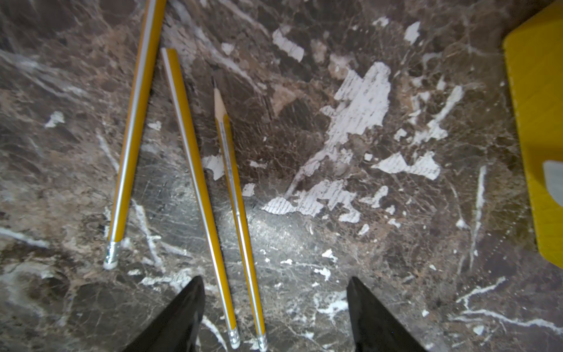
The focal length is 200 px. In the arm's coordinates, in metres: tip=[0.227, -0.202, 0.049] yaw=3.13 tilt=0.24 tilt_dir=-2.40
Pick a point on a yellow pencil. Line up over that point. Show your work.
Yellow pencil: pixel (221, 118)
Spot straight below the gripper: (264, 237)
Offset right in the image ≈ -0.023 m
Offset up in the image ≈ 0.072 m
Image right, in the arm's axes = (cos(yaw), sin(yaw)) = (cos(3.13), sin(3.13)) = (-1.000, 0.012)
Image up, in the arm's axes = (-sin(yaw), cos(yaw)) = (-0.012, -1.000)
Move = offset right × image right + offset up × image up = -0.023 × (-1.000, 0.012) + 0.072 × (-0.012, -1.000) = (0.022, -0.072) m
Target = tip + move = (0.227, -0.202) + (0.022, -0.072) = (0.249, -0.274) m
Distance to move = √(0.022² + (-0.072)²) = 0.075 m
Lined up already (within 0.02 m)? 0.075 ≥ 0.02, so no
